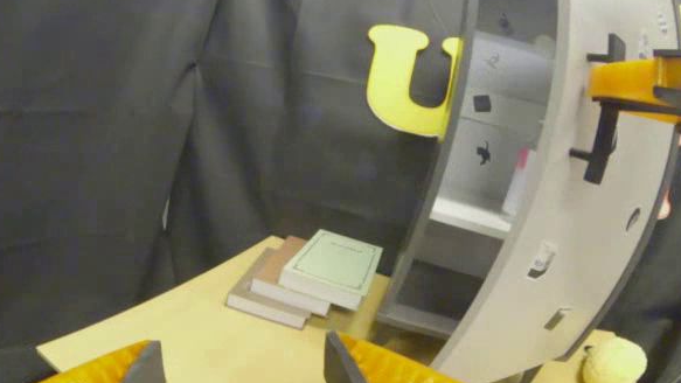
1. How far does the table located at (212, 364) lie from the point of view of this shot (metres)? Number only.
0.562
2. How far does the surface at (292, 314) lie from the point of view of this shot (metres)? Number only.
0.731
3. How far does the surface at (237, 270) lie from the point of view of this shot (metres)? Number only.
0.907
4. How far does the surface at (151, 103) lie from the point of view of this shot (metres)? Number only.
0.934
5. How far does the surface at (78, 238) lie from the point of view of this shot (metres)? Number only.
0.848
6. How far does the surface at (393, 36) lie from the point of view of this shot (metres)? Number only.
0.986
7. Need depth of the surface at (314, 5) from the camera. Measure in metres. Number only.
1.011
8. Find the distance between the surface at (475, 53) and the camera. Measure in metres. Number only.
0.779
